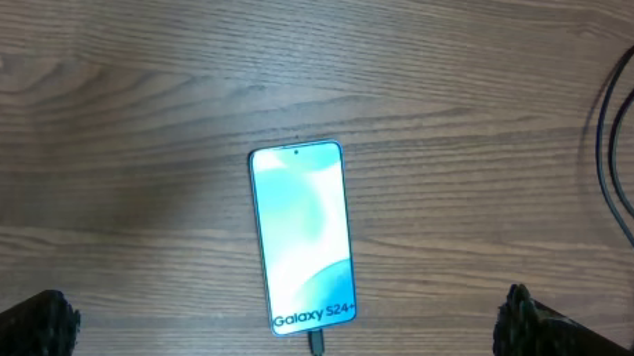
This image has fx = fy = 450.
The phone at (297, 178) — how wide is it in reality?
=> about 7.4 centimetres
